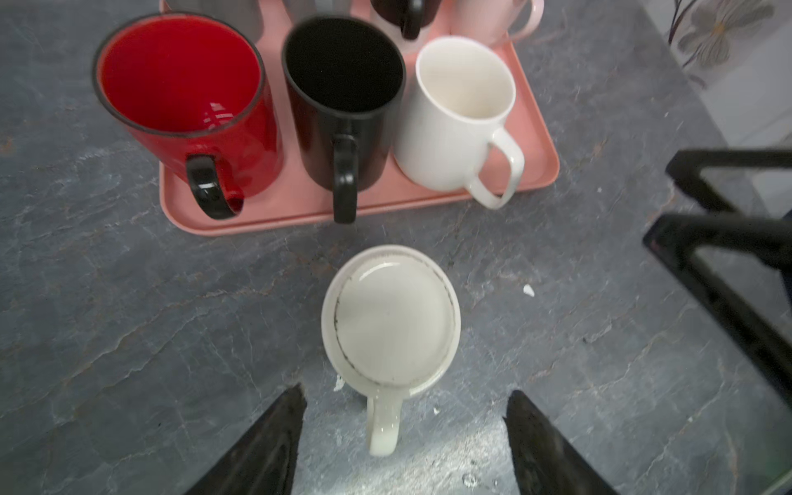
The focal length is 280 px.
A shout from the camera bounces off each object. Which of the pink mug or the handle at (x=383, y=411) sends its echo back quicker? the handle
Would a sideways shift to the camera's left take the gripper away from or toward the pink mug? away from
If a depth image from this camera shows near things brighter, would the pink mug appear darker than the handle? yes
